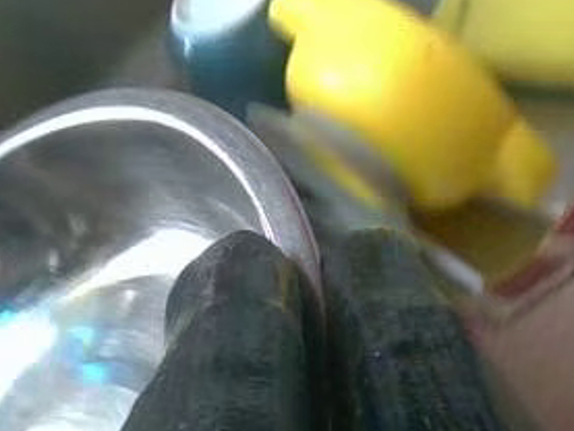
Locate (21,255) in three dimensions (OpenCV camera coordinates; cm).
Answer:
(-5.9, 0.9, 18.3)

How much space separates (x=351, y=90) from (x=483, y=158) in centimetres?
5.9

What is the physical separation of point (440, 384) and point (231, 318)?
20 mm

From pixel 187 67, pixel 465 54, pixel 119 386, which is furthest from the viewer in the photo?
pixel 187 67

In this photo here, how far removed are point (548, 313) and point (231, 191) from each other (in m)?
0.066

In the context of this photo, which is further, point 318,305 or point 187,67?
point 187,67

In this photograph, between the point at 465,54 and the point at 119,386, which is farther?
the point at 465,54

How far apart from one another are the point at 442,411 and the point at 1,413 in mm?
143

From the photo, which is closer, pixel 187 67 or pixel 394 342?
pixel 394 342

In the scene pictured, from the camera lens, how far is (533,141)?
1.134 ft

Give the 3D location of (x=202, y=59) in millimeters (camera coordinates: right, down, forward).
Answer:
(-42, -77, 409)

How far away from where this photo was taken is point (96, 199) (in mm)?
173

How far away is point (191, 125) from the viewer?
137 mm

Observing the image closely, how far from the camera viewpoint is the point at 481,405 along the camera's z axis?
0.065 meters

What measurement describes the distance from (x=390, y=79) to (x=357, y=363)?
0.861ft

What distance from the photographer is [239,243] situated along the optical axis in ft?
0.312

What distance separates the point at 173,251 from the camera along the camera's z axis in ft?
0.557

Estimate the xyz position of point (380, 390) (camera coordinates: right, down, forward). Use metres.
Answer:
(0.007, 0.014, 0.068)

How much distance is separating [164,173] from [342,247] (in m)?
0.068

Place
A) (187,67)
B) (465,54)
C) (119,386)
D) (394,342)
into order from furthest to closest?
1. (187,67)
2. (465,54)
3. (119,386)
4. (394,342)

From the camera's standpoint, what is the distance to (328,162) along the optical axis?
1.133 ft

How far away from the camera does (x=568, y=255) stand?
0.165 m

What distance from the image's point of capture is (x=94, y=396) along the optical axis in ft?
0.554
